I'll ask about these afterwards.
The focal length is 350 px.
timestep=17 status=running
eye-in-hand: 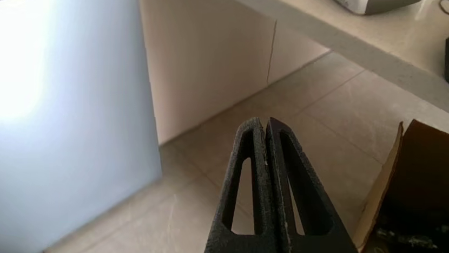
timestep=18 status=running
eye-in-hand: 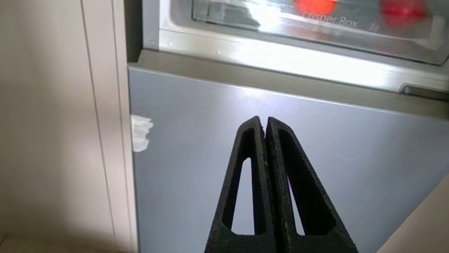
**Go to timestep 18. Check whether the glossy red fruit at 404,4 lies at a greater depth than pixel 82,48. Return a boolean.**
false

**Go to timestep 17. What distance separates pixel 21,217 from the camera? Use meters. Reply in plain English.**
Approximately 1.016 m.

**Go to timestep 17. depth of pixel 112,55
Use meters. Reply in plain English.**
Somewhere near 0.936 m.

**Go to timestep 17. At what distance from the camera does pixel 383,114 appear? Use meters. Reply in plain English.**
Pixel 383,114 sits about 1.743 m away.

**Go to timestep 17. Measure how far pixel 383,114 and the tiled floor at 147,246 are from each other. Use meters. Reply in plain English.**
1.288 m or so.

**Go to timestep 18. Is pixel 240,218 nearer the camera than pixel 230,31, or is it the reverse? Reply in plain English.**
The closer one is pixel 230,31.

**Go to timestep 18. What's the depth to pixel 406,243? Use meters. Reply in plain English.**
1.015 m, roughly.

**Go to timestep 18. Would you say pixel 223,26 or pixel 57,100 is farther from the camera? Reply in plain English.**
Pixel 57,100.

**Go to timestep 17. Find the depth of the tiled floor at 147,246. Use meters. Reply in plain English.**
Roughly 1.203 m from the viewpoint.

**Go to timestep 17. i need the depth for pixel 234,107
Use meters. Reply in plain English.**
Depth: 1.717 m.

